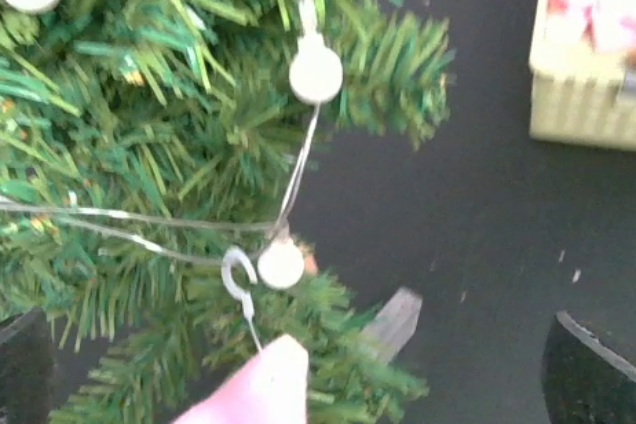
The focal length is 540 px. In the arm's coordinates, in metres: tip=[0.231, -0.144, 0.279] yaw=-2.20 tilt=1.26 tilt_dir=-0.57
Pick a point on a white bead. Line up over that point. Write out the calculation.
White bead: at (281, 263)
Spot straight below the gripper: below the picture
Gap right in the picture ≈ -0.016 m
Gap up in the picture ≈ 0.060 m
Picture right, in the arm's axes = (cos(yaw), sin(yaw)) = (cos(-2.20), sin(-2.20)) = (-0.589, -0.808)
Picture up, in the arm's axes = (-sin(yaw), cos(yaw)) = (0.808, -0.589)
Move = gap right · picture right + gap up · picture up = -0.016 · (-0.589, -0.808) + 0.060 · (0.808, -0.589) = (0.058, -0.022) m
Target = tip + move = (0.231, -0.144) + (0.058, -0.022) = (0.289, -0.166) m
Length of the move = √(0.058² + (-0.022)²) = 0.062 m
Already lined up (within 0.02 m)? 0.062 ≥ 0.02, so no
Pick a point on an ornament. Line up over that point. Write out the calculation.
Ornament: at (317, 68)
Spot straight below the gripper: below the picture
Gap right in the picture ≈ 0.005 m
Gap up in the picture ≈ 0.084 m
Picture right, in the arm's axes = (cos(yaw), sin(yaw)) = (cos(-2.20), sin(-2.20)) = (-0.589, -0.808)
Picture up, in the arm's axes = (-sin(yaw), cos(yaw)) = (0.808, -0.589)
Move = gap right · picture right + gap up · picture up = 0.005 · (-0.589, -0.808) + 0.084 · (0.808, -0.589) = (0.065, -0.054) m
Target = tip + move = (0.231, -0.144) + (0.065, -0.054) = (0.296, -0.198) m
Length of the move = √(0.065² + (-0.054)²) = 0.085 m
Already lined up (within 0.02 m)? 0.085 ≥ 0.02, so no
